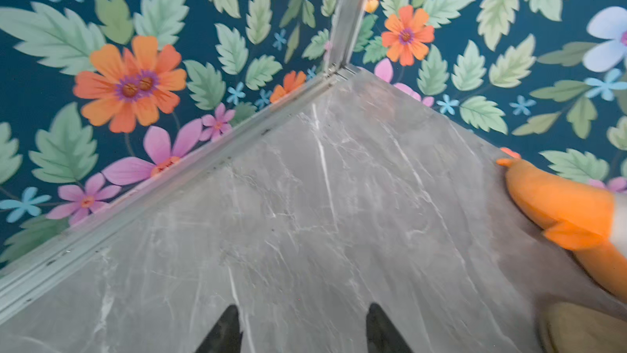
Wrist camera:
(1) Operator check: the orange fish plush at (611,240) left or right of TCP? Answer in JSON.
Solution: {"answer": "right"}
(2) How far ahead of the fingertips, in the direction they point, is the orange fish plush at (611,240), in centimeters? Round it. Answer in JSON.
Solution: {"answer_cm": 14}
